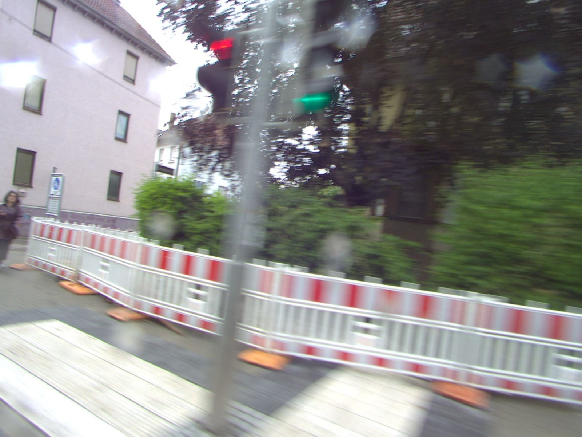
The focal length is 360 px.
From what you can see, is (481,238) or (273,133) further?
(481,238)

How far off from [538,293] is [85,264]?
270 inches

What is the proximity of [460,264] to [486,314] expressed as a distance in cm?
103

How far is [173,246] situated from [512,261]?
245 inches

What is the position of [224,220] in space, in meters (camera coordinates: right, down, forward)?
(-1.33, 0.03, 7.10)

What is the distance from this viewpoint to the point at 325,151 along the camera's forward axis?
26.1 feet

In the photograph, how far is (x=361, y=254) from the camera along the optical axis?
5407 mm

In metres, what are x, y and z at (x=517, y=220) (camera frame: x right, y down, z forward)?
(2.78, 0.02, 4.61)

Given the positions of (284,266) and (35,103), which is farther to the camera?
(35,103)

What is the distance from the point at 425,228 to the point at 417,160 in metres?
3.56

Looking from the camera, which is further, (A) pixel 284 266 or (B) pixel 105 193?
(B) pixel 105 193

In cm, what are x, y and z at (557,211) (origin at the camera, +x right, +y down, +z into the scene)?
(329, -8, 468)

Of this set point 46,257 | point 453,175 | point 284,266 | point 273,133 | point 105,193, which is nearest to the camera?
point 273,133

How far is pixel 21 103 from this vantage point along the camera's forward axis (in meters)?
14.9

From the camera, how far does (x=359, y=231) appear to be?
222 inches

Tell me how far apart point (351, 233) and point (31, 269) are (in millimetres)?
6669

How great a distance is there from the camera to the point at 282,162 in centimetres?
847

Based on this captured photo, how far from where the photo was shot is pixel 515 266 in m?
4.75

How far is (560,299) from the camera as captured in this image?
14.7 ft

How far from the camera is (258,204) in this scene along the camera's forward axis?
252cm

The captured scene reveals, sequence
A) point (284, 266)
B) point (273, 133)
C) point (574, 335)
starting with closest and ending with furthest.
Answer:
point (273, 133)
point (574, 335)
point (284, 266)

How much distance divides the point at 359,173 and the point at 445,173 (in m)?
2.55

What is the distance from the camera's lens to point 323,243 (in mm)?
5804
